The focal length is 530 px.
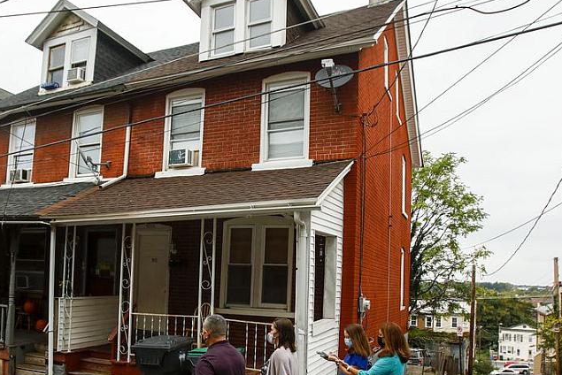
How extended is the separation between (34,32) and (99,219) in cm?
734

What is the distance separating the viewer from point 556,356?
92.7 feet

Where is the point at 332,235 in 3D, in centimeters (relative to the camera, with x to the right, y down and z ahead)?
(88, 86, 930)

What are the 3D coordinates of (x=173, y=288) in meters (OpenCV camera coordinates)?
(-2.23, 2.08, 10.54)

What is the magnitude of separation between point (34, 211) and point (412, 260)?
21637 millimetres

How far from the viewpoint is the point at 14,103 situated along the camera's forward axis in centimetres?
1388

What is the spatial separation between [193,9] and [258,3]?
1.58 metres

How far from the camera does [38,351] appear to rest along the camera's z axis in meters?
10.5

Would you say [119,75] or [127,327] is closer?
[127,327]

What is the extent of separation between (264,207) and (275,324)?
281 cm

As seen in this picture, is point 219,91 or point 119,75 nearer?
point 219,91

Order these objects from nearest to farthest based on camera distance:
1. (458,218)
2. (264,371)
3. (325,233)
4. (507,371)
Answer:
(264,371), (325,233), (458,218), (507,371)

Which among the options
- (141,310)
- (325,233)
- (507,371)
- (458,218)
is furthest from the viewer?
(507,371)

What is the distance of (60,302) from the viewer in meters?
9.56

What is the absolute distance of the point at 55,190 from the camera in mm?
11928

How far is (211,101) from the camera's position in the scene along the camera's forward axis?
11263 millimetres

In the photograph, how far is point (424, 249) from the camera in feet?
91.3

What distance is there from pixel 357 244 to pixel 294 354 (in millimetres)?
5093

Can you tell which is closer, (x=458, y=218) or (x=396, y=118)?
(x=396, y=118)

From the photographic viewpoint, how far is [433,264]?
1101 inches

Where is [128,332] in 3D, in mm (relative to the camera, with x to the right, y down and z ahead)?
(-2698, 2572, 8912)

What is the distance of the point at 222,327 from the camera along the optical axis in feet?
14.8

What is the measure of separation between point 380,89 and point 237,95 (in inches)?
137
